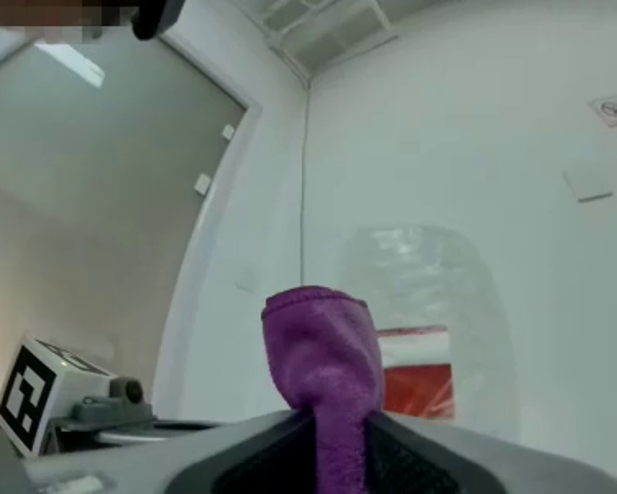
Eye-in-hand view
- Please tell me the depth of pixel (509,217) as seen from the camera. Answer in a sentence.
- Looking through the camera, pixel (509,217) is about 0.451 m away.
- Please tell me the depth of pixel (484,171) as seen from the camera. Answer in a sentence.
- Looking through the camera, pixel (484,171) is about 0.543 m away.
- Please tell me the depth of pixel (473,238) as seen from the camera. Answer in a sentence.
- Looking through the camera, pixel (473,238) is about 0.490 m away.
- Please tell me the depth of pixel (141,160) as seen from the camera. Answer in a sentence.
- Looking through the camera, pixel (141,160) is about 0.768 m away.
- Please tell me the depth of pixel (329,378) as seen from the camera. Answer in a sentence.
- Looking through the camera, pixel (329,378) is about 0.095 m away.
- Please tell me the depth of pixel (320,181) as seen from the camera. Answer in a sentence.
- Looking through the camera, pixel (320,181) is about 0.997 m away.
